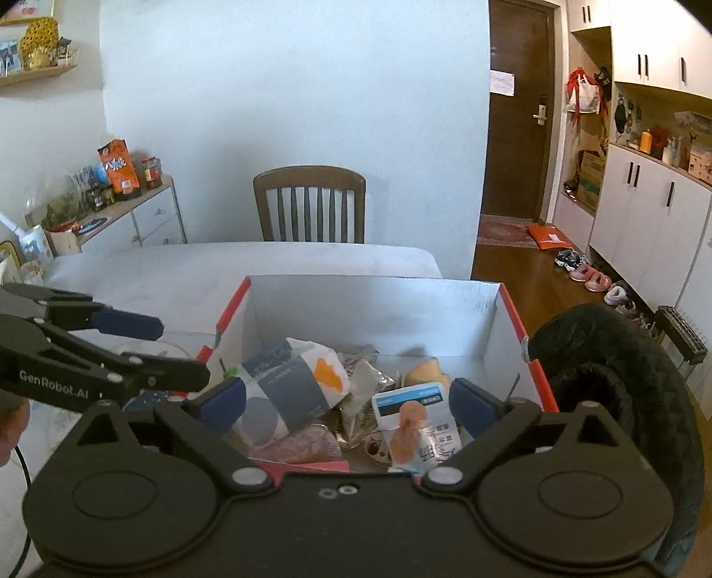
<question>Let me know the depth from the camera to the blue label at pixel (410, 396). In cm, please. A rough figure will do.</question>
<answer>28 cm</answer>
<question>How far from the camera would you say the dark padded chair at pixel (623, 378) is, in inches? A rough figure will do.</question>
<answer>13 in</answer>
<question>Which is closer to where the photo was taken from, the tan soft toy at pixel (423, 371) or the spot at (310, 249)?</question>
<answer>the tan soft toy at pixel (423, 371)</answer>
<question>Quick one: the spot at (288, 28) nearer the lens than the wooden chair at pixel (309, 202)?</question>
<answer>yep</answer>
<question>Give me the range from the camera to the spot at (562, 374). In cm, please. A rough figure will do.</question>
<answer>44 cm</answer>
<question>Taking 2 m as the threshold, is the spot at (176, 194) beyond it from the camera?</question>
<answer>nope</answer>
